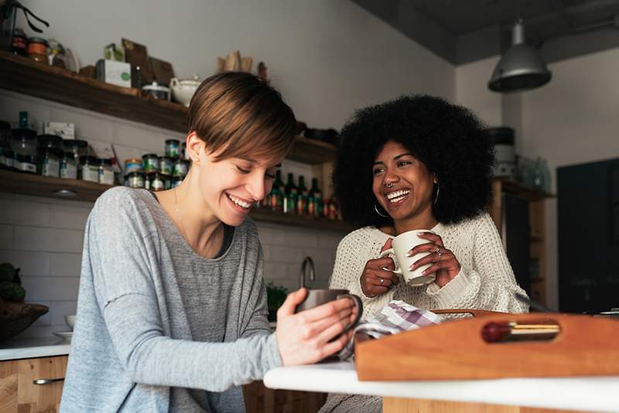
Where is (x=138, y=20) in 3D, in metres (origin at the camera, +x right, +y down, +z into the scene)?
(-0.91, -0.99, 3.19)

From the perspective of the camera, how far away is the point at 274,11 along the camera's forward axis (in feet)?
13.5

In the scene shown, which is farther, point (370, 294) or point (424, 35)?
point (424, 35)

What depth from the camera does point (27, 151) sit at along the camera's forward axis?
2.44 meters

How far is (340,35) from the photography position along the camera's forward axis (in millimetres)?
4738

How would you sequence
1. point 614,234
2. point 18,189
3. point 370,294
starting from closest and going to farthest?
1. point 370,294
2. point 18,189
3. point 614,234

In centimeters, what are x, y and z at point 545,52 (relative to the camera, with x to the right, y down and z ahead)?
(244, -159, 623)

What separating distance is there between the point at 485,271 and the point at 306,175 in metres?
2.37

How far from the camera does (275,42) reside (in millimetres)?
4109

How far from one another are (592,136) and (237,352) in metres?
5.83

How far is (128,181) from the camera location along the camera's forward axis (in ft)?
9.30

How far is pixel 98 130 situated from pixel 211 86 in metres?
1.92

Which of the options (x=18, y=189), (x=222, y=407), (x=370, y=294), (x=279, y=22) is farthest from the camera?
(x=279, y=22)

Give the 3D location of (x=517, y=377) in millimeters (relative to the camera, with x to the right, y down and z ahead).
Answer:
(235, 193, 679)

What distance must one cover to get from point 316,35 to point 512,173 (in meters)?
2.06

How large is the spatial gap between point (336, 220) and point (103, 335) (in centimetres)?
296

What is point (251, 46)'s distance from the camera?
12.9ft

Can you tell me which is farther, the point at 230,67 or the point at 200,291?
the point at 230,67

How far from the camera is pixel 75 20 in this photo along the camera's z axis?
288cm

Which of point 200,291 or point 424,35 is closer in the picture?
point 200,291

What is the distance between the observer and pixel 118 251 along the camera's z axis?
108cm

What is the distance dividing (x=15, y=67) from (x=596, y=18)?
203 inches

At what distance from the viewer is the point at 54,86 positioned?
2592 millimetres
